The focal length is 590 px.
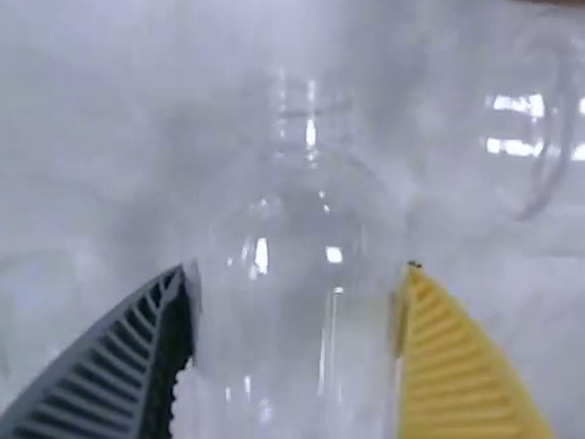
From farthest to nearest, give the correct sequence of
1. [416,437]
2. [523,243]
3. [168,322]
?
[523,243] → [168,322] → [416,437]

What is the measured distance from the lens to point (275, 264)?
0.426ft

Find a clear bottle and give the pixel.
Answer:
[297, 205]

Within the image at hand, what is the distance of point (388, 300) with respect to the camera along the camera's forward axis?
136mm

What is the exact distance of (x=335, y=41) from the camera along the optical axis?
0.121m

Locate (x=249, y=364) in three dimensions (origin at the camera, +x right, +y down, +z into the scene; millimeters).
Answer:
(-10, 34, 138)

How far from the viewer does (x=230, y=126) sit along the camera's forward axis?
0.125 meters

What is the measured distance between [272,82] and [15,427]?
7.9cm

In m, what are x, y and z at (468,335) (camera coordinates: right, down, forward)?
(0.031, 0.021, 0.109)

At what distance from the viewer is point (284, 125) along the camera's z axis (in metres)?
0.126

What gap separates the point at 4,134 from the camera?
0.403 feet

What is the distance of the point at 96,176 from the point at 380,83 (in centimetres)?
6.4

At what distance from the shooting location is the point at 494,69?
12.5 cm

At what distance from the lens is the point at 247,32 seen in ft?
0.392

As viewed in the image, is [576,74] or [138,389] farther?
[576,74]

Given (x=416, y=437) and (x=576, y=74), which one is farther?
(x=576, y=74)

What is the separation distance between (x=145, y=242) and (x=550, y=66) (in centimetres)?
9.4

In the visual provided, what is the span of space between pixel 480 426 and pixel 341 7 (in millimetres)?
80
